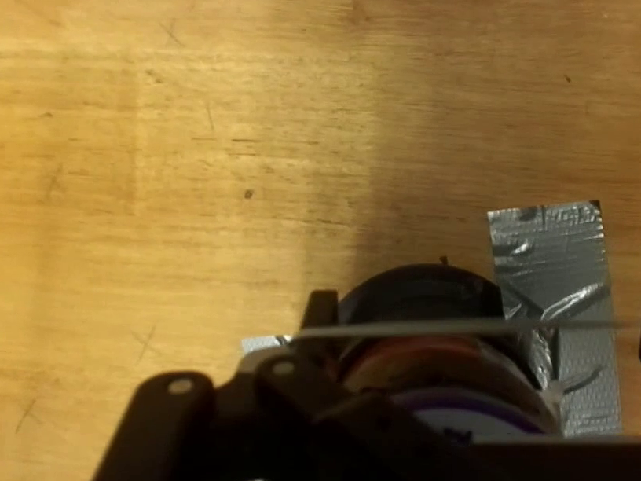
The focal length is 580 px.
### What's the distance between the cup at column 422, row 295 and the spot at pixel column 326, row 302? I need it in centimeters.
10.3

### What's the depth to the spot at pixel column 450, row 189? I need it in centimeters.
25.0

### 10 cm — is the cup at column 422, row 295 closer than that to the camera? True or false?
false

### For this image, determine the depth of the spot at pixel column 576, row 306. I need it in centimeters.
24.2

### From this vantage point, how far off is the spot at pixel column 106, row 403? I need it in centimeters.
28.0

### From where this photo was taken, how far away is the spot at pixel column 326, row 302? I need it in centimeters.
14.8

